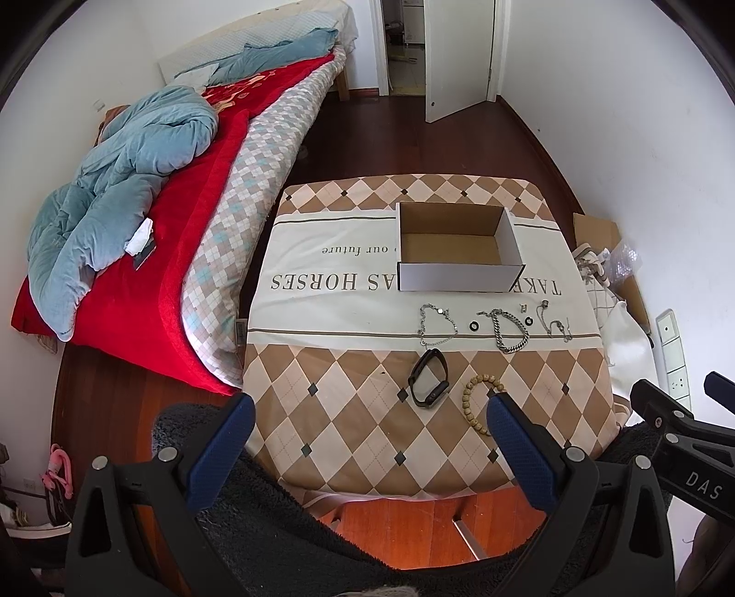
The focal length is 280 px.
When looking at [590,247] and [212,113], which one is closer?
[212,113]

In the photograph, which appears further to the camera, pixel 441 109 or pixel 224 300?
pixel 441 109

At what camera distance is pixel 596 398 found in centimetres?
31.0

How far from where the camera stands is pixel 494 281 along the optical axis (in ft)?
1.24

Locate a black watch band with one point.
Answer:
[428, 384]

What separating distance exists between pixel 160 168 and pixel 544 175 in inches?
66.55

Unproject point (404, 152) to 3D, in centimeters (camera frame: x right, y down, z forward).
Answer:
(18.0, -83.9, 131.1)

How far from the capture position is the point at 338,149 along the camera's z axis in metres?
1.37

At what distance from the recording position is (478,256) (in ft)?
1.43

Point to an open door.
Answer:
(460,50)

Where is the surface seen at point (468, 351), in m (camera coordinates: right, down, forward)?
(0.136, 0.054, 0.369)

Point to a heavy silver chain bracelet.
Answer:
(508,329)

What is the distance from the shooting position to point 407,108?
1.59 m

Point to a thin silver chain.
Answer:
(436, 323)

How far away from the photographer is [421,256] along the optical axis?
443 mm

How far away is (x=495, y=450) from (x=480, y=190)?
0.48m

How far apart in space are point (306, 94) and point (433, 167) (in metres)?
0.70

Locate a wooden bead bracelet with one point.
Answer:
[478, 404]

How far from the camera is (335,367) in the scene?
0.38 meters

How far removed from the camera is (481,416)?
0.33 meters

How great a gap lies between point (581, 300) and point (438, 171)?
41.91 inches

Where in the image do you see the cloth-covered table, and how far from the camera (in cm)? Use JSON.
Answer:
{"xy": [349, 413], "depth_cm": 34.7}

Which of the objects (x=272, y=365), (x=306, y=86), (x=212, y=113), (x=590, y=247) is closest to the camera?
(x=272, y=365)
